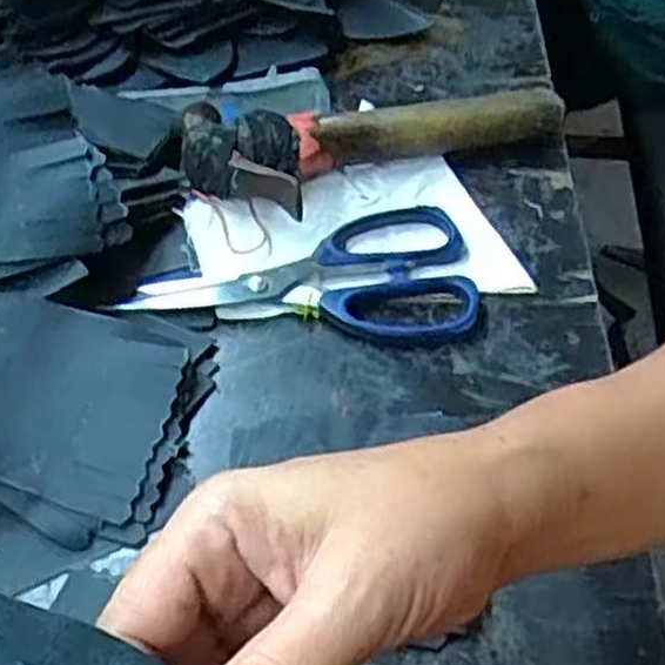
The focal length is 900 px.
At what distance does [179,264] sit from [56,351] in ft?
0.272

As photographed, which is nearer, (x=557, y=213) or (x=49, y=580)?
(x=49, y=580)

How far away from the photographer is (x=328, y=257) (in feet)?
1.539

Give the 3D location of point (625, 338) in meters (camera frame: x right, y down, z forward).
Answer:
(0.441, 0.009, 1.348)

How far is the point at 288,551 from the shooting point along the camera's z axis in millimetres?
241

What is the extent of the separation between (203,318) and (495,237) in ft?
0.530

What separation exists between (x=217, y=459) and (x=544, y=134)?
26.8 centimetres

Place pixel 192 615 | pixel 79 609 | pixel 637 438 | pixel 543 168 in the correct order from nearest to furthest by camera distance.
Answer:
pixel 192 615 < pixel 637 438 < pixel 79 609 < pixel 543 168

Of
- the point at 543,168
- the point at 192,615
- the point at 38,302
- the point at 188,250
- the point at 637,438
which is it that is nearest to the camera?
the point at 192,615

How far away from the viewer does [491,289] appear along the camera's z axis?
46.5cm

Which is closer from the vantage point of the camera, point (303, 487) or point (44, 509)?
point (303, 487)

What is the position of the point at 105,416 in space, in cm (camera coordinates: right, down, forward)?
(-10.3, 3.8, 41.1)

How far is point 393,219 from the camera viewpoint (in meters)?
0.487

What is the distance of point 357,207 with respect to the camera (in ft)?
1.628

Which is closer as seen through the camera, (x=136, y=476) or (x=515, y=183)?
(x=136, y=476)

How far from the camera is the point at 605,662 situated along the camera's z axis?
352 mm

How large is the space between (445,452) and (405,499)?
2.2 centimetres

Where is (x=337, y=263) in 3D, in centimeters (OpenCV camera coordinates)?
(0.3, -3.6, 46.9)

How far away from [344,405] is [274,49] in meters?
0.281

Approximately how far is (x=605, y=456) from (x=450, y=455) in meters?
0.056

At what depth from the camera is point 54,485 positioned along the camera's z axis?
39.5 centimetres

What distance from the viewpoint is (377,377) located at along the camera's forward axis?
43.7 cm

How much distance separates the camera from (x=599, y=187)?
1.407 m
